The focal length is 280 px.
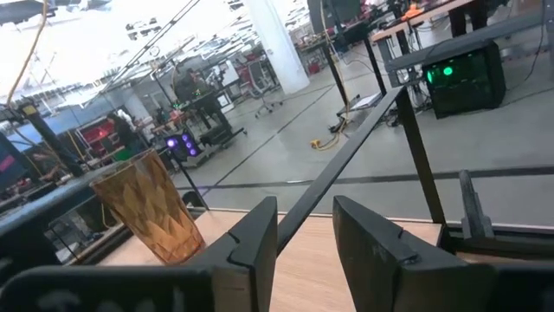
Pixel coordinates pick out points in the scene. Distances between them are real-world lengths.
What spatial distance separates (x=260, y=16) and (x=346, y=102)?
86.02 inches

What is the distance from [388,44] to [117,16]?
12.576 feet

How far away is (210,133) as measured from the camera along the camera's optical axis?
4546mm

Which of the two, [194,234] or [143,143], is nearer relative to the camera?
[194,234]

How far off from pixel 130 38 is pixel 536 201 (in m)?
4.92

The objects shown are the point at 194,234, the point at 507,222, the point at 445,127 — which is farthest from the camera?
the point at 445,127

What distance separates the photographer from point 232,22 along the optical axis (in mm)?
4767

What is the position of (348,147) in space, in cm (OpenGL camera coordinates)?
(3.9, 0.5, -15.6)

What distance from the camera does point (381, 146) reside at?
2.36 m

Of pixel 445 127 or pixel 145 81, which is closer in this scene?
pixel 445 127

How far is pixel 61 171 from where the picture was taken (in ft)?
4.45

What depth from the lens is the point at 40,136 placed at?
132.7 cm

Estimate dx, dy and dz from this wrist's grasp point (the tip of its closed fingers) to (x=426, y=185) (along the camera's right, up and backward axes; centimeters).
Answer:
(12.2, -0.7, -14.0)

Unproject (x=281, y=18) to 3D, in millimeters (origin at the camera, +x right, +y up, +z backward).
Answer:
(64, 2258, -4554)

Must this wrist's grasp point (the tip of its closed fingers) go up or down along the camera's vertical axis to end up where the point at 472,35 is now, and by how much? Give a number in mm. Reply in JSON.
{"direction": "up", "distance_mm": 902}

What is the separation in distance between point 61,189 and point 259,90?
411.1 centimetres

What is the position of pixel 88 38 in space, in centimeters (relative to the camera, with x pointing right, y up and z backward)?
(-269.4, 169.4, -396.3)

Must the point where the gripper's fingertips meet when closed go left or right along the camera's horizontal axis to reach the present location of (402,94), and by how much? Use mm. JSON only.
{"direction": "right", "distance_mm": 88}

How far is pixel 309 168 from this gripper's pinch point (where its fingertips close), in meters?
2.54

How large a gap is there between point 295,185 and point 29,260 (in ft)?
6.02

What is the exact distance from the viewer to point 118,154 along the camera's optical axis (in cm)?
430.5

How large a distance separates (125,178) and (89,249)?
494 millimetres

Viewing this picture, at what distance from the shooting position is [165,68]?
176.89 inches

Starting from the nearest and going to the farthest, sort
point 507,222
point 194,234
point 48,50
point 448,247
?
1. point 448,247
2. point 194,234
3. point 507,222
4. point 48,50

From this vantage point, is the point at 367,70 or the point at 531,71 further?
the point at 367,70

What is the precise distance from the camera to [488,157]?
63.06 inches

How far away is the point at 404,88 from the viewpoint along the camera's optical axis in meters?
0.22
